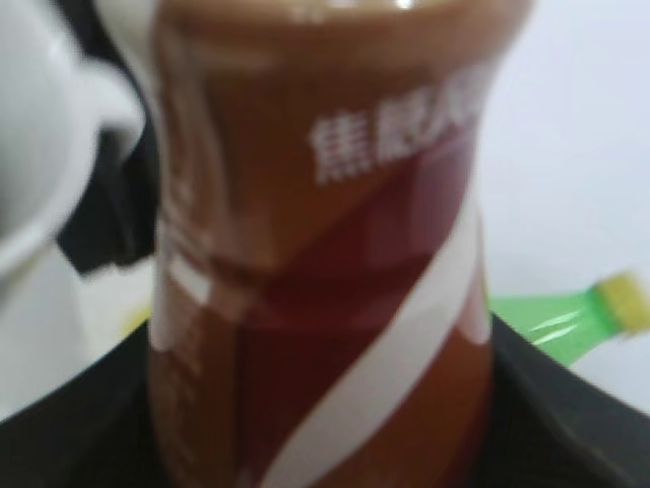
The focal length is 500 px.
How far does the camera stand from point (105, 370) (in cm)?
8.4

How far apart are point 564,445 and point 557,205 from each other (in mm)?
305

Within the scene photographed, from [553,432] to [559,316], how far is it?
164mm

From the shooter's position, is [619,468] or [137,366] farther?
[137,366]

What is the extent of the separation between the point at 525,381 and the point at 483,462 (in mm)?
22

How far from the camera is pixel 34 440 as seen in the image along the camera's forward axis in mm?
65

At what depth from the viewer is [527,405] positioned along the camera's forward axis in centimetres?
7.5

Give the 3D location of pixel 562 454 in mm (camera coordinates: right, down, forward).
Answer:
(30, 29, 63)

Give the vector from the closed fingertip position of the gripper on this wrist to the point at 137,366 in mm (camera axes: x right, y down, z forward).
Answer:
(-31, -1, -35)

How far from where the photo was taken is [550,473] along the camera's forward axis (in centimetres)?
6.7

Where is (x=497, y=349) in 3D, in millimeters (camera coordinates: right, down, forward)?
(30, 22, 90)

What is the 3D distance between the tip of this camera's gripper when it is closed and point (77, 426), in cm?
6.2

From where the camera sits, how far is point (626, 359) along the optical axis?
30.3 cm

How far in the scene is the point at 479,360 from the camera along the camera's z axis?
0.302ft

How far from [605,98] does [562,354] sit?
221 millimetres

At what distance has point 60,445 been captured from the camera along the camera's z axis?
64mm

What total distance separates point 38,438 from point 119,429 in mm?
11

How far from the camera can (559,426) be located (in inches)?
2.64

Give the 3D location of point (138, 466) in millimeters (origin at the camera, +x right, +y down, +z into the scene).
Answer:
(-31, 39, 82)

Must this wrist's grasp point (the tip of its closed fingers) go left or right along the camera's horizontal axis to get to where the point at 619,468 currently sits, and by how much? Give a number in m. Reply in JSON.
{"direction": "right", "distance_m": 0.034}

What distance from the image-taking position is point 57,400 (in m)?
0.08

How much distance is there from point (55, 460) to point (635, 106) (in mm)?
393
